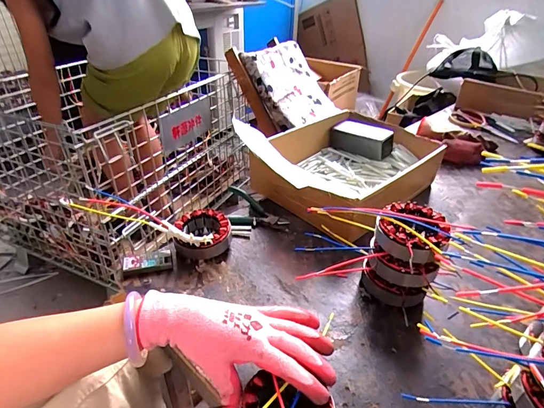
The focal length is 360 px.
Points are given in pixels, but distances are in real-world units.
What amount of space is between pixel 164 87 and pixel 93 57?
0.602 feet

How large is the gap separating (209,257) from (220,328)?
198 mm

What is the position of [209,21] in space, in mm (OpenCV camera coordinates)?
(-297, -871, 1713)

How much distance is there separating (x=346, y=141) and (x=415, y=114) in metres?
0.652

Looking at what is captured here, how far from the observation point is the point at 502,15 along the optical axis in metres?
1.325

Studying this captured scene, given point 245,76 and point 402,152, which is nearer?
point 402,152

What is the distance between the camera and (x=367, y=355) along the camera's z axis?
1.376 feet

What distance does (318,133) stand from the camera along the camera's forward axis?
2.513 feet

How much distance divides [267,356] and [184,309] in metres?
0.089

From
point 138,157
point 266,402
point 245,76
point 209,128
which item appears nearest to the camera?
point 266,402

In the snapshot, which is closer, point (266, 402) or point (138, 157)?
point (266, 402)

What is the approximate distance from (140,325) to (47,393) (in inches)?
3.88

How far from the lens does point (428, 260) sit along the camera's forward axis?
0.423m

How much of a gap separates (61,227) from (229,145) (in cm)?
66.7

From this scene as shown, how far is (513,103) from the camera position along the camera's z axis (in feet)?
3.378

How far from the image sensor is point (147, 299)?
0.345 metres

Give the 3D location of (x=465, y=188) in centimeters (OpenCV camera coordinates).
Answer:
(39.6, -3.2, 73.6)

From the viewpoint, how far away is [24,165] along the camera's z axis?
3.586ft

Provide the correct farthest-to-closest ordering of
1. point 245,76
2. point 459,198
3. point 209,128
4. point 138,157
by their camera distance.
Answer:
point 209,128, point 245,76, point 138,157, point 459,198

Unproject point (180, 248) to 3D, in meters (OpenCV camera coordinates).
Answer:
(-0.134, 0.064, 0.525)

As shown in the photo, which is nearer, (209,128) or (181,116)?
(181,116)

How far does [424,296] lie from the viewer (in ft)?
1.552

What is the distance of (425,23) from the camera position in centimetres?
174.7
